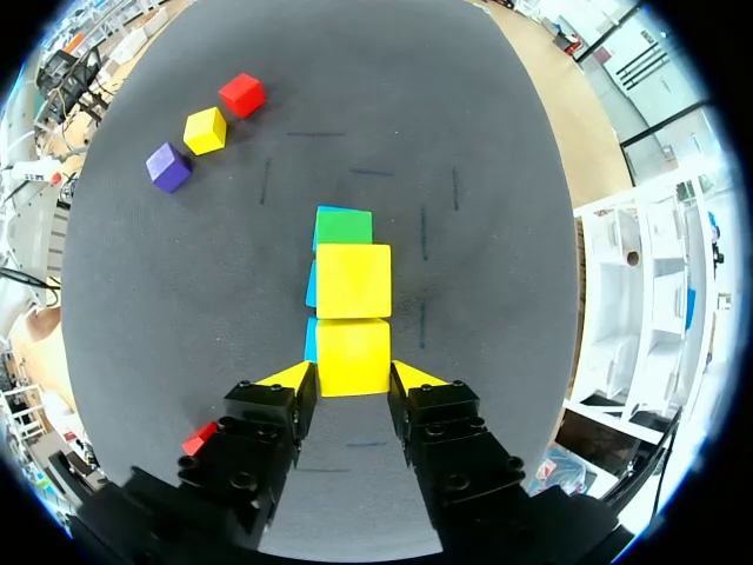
Query: The yellow cube at (x=354, y=346) is fixed in place; which horizontal direction should the red cube at (x=241, y=94) be shifted to reach it?
Result: Right.
Query: Centring the purple cube at (x=168, y=167) horizontally in the frame: does it need to travel right or left?
Result: Right.
Query: To be at the yellow cube at (x=354, y=346), must the red cube at (x=241, y=94) go farther from the camera or closer to it?
Result: Closer.
Query: Which way must the green cube at (x=338, y=226) move to reach the purple cube at (x=168, y=167), left or right?
Result: Left.
Query: Judging by depth from the camera, is the yellow cube at (x=354, y=346) closer or farther than the purple cube at (x=168, y=167)?
Result: Closer.
Query: Is the red cube at (x=241, y=94) located up or down from the yellow cube at (x=354, y=346), as seen in the picture?
Result: Up.
Query: To drag the red cube at (x=241, y=94) across to the green cube at (x=338, y=226), does it go up or down in the image?
Result: Down.
Query: Going by the picture alone, is the purple cube at (x=168, y=167) up or down from the yellow cube at (x=354, y=346)? One word.
Result: Up.
